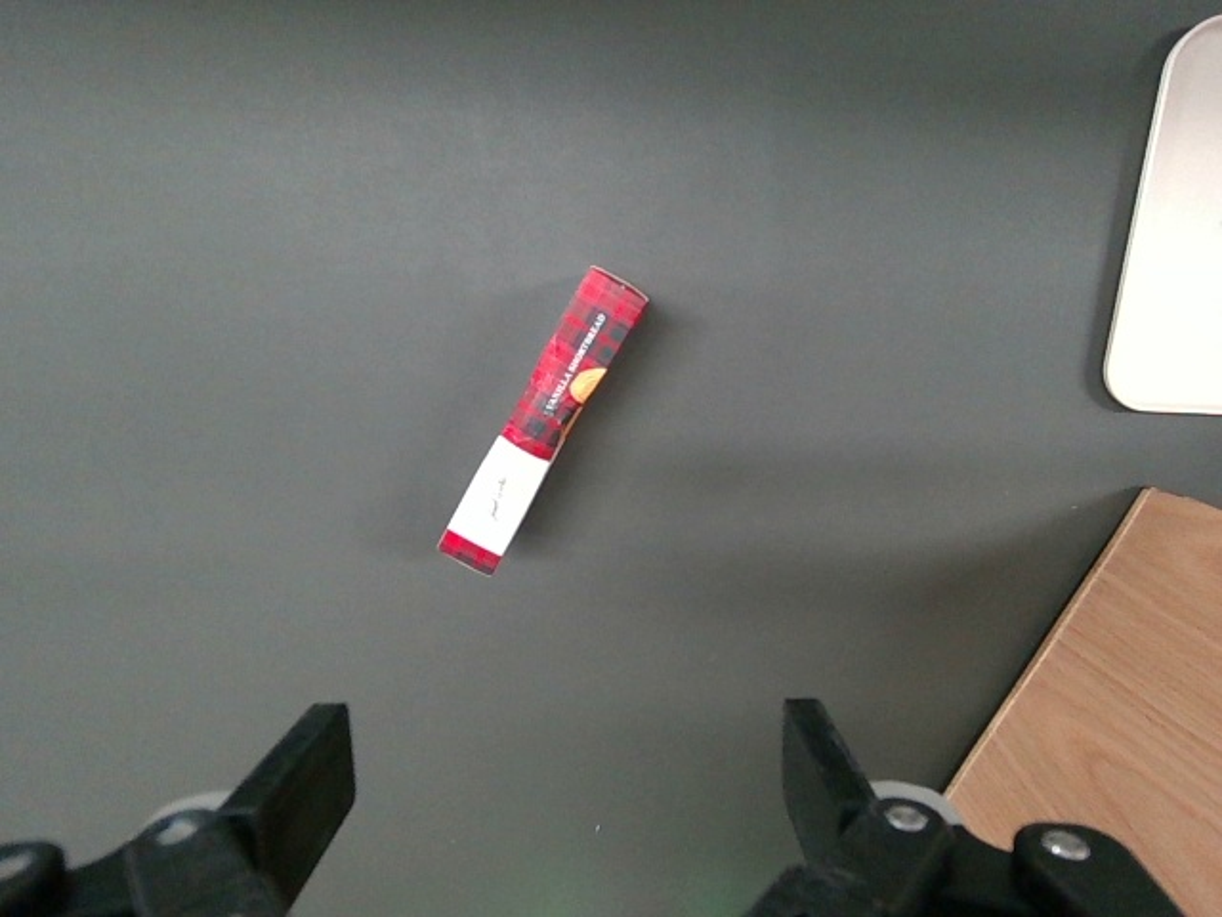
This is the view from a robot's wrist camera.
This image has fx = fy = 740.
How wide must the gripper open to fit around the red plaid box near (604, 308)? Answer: About 3.6 cm.
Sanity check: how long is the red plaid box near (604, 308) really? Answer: I'd put the red plaid box near (604, 308) at 21.6 cm.
